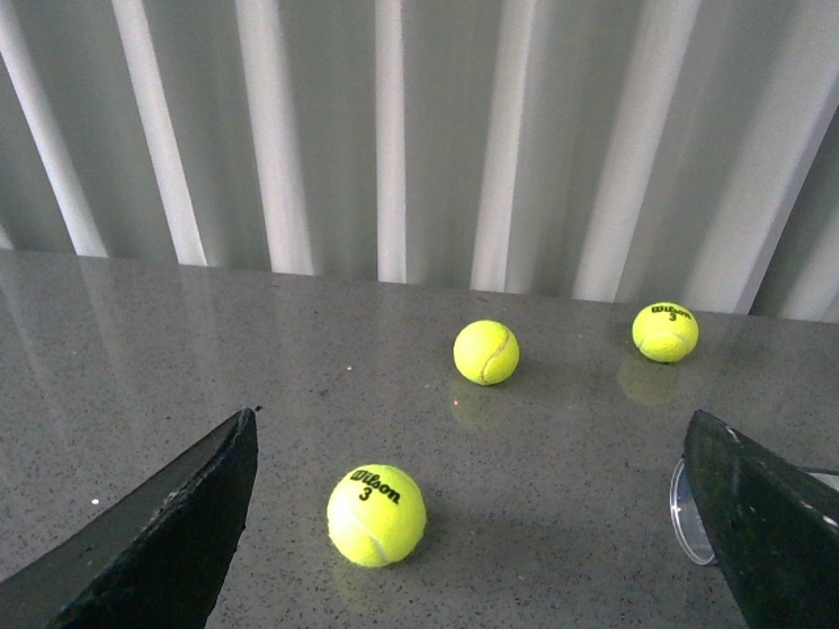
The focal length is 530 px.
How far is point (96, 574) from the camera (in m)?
0.060
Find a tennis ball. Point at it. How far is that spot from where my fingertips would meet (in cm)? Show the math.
Where the fingertips would meet: pixel (464, 432), depth ≈ 10.2 cm
Tennis ball: pixel (376, 507), depth ≈ 34.2 cm
Forward = object depth − fingertip depth = 34.2 − 10.2 = 24.0 cm
Right of the fingertips ≈ -3.6 cm
Down from the fingertips ≈ 10.0 cm
Total distance = √(forward² + right² + down²) = √(24.0² + (-3.6)² + 10.0²) = 26.2 cm
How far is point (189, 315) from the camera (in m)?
0.645
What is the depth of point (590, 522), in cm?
40.8
